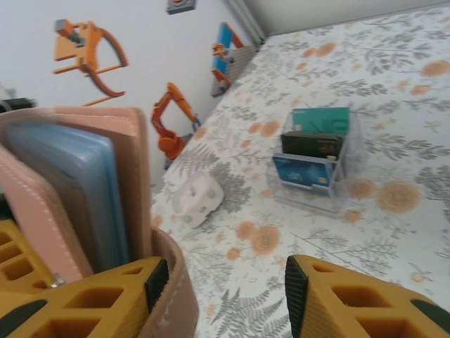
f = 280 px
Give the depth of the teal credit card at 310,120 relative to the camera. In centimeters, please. The camera is 37.8 cm from the teal credit card at 310,120.
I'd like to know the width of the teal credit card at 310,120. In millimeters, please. Probably around 32 mm.
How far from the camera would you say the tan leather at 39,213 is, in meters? I'd say 0.074 m.
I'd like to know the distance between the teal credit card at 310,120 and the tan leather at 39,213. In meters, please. Estimated: 0.355 m.
